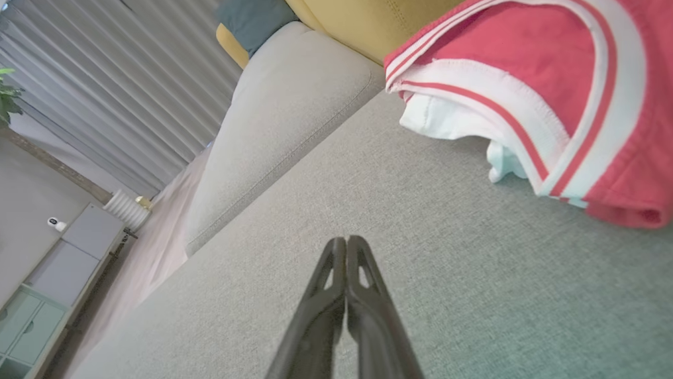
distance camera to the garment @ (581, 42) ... 0.144 meters
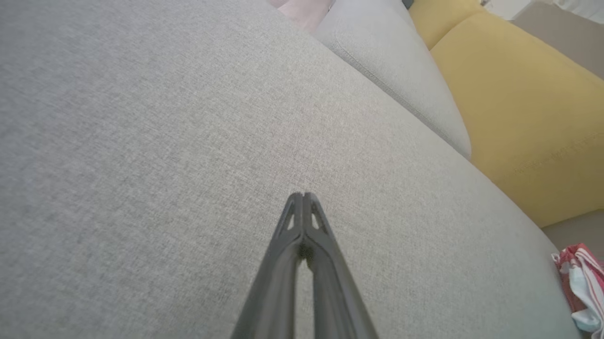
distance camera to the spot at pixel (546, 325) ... 0.265 meters
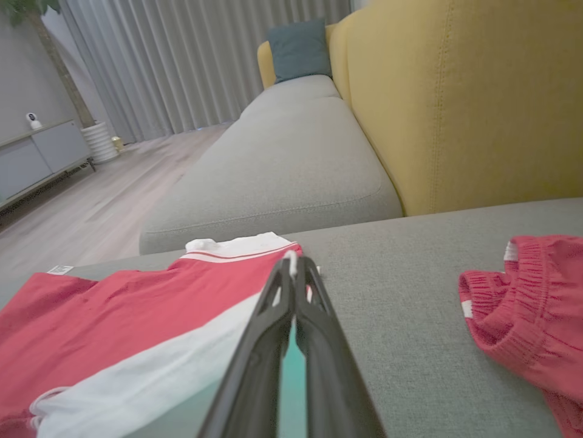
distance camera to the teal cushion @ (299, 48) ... 2.414 meters
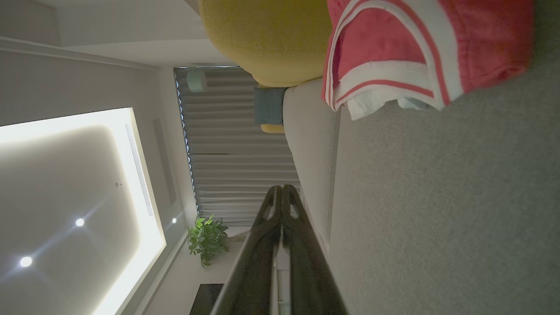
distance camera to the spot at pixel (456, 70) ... 0.108 meters
